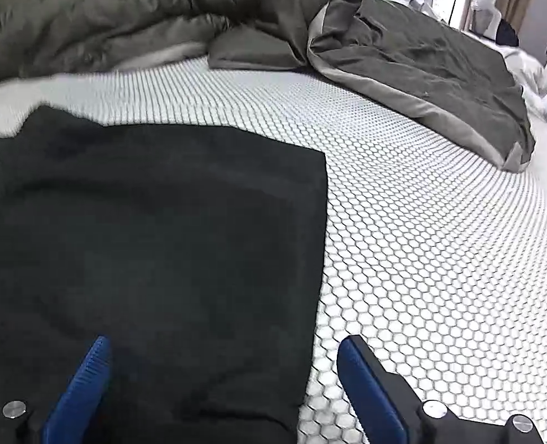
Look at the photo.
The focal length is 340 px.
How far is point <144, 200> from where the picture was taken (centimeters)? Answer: 22.0cm
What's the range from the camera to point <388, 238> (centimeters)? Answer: 26.2cm
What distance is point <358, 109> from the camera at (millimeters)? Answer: 499mm
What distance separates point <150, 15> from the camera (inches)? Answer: 22.5in
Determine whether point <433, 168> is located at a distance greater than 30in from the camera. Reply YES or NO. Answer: NO
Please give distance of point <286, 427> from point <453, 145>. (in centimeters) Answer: 47.4cm
